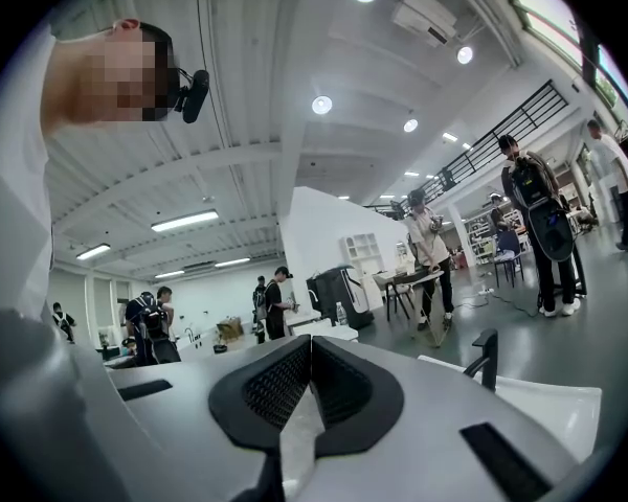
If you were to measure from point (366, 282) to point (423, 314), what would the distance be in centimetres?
160.2

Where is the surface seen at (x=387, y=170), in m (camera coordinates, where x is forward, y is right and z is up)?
(6.689, 3.484, 3.810)

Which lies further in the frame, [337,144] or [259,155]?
[337,144]

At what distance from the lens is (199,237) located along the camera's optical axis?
2.887 metres

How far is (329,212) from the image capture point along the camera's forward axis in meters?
3.949

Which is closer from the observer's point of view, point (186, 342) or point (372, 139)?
point (186, 342)

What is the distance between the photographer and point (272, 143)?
1.600 m

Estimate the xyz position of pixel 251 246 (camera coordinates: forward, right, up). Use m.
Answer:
(4.285, -1.755, 0.139)

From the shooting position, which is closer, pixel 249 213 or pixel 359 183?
pixel 249 213

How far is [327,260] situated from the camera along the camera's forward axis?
3551 mm

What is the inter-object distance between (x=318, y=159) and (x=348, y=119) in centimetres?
188.6

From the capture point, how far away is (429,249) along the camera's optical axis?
151.0 cm

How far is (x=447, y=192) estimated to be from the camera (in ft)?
14.120

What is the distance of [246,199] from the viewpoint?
8.213 ft

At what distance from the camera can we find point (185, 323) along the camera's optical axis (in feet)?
12.938

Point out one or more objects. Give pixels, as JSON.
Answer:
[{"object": "black tap", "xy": [486, 360]}]

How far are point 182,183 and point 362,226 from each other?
3893mm

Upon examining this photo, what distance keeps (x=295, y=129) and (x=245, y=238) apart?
10.372 feet
